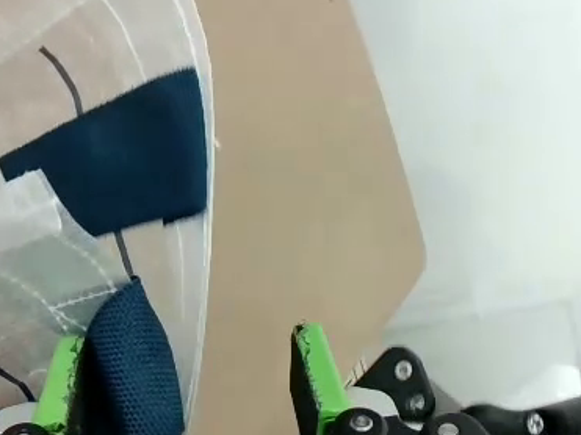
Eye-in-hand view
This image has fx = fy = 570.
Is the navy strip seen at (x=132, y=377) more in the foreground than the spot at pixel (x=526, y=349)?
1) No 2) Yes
2) Yes
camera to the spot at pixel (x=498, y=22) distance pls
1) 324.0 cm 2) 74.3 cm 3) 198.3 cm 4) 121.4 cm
4) 121.4 cm
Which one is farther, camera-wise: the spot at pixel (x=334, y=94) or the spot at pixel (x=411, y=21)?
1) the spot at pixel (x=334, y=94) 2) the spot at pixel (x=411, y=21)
2) the spot at pixel (x=411, y=21)
